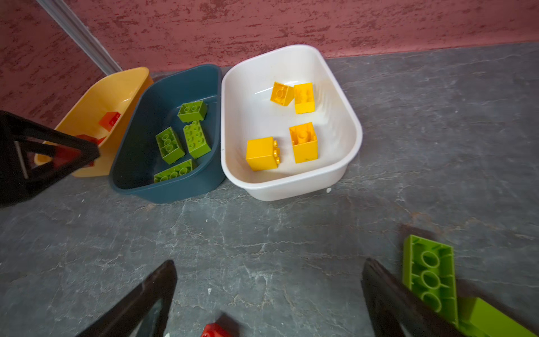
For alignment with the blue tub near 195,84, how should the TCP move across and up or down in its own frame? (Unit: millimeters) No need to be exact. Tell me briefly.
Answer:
You'd move 140 mm left and 47 mm up.
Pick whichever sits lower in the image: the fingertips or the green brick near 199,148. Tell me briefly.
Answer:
The fingertips are lower in the image.
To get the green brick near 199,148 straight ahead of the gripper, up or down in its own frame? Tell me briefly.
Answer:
Shift down.
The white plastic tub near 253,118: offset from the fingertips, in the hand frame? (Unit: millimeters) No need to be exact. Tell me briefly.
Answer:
It's 19 mm left, 0 mm up and 281 mm forward.
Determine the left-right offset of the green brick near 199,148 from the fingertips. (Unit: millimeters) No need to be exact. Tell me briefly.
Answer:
108 mm left, approximately.
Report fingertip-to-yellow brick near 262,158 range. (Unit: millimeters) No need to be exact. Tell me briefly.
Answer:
Distance is 174 mm.
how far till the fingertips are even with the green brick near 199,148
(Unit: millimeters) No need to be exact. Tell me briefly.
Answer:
Something like 232 mm.
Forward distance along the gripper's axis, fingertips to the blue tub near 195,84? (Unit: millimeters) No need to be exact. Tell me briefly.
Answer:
The blue tub near 195,84 is 355 mm ahead.
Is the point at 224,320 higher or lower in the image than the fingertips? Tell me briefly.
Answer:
In the image, the point at 224,320 appears lower than the fingertips.
